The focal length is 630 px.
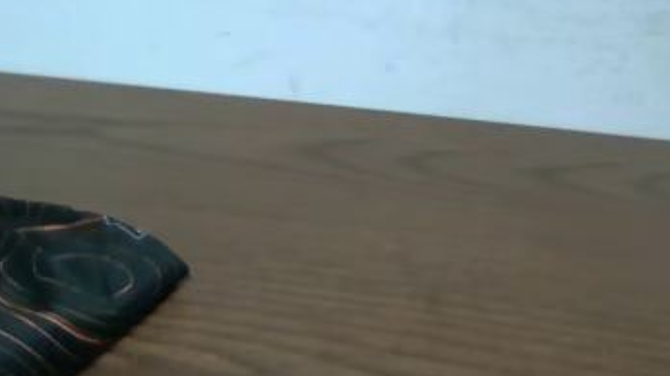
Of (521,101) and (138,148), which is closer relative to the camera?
(138,148)

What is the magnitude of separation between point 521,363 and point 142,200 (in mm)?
275

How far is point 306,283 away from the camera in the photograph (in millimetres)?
381

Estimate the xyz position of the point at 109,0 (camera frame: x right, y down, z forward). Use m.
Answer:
(-0.197, -0.164, 0.576)

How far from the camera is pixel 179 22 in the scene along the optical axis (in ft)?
1.902

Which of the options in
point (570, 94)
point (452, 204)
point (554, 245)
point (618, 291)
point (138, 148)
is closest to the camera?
point (618, 291)

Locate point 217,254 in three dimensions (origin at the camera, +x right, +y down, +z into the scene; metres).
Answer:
(-0.072, 0.042, 0.401)

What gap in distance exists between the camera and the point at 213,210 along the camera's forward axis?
17.50 inches

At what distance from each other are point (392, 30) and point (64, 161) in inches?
11.49

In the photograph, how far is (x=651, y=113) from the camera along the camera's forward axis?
59.0cm

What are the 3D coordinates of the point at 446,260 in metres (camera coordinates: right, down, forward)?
(0.074, 0.048, 0.412)

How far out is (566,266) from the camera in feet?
1.358

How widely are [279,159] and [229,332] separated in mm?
198

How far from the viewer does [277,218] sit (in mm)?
440

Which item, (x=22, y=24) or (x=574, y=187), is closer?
(x=574, y=187)

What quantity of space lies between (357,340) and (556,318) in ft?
0.408

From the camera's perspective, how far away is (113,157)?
497mm

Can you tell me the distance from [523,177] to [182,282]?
0.964ft

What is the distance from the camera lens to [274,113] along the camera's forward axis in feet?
1.937

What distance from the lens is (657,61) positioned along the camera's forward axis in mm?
563

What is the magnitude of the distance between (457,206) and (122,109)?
308mm

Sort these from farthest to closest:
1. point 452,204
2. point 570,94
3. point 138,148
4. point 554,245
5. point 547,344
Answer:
point 570,94
point 138,148
point 452,204
point 554,245
point 547,344

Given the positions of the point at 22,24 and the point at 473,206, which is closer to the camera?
the point at 473,206
